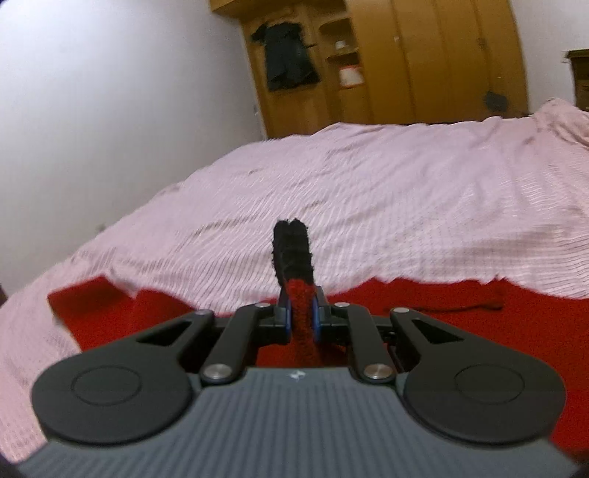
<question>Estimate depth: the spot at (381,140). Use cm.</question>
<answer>Roughly 93.0 cm.</answer>
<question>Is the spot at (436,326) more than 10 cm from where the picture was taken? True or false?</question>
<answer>false</answer>
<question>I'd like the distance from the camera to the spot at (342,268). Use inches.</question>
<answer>12.8 in, roughly.</answer>
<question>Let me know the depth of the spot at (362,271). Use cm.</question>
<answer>Looks like 30.5 cm.</answer>
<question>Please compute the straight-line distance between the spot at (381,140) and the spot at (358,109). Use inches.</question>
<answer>approx 78.6 in</answer>
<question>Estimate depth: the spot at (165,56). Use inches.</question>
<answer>It's about 82.1 in away.</answer>
